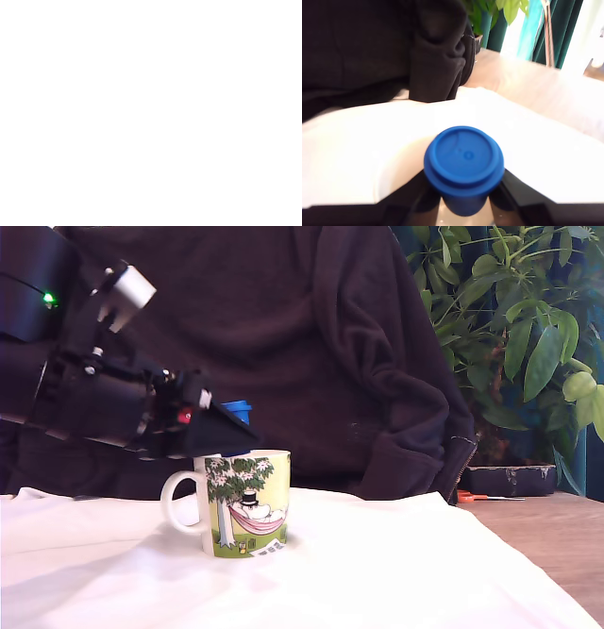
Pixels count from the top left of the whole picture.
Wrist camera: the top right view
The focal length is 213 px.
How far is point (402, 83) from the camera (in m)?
0.307
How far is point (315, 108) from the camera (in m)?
0.260
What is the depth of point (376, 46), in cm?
25.6
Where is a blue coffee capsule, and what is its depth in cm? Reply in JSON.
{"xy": [463, 165], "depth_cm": 8.2}
